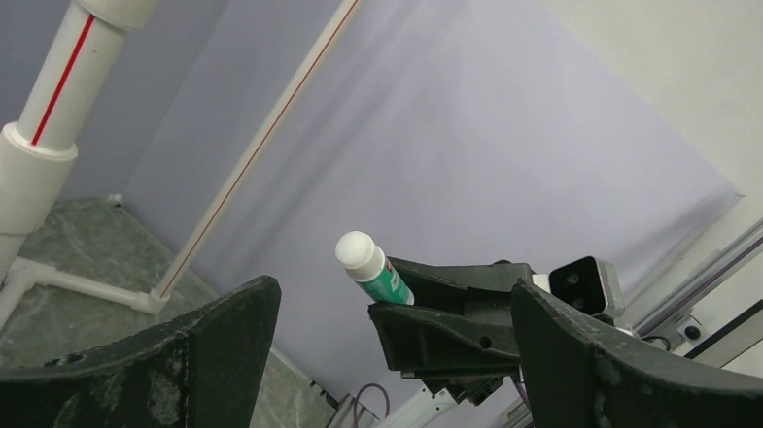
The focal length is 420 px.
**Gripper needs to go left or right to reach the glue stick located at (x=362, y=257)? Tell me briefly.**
Should be left.

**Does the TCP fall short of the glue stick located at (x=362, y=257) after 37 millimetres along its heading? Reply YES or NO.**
NO

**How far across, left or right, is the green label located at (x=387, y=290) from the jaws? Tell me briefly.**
6 millimetres to the left, more or less.

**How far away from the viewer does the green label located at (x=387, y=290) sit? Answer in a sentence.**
Its depth is about 208 millimetres.

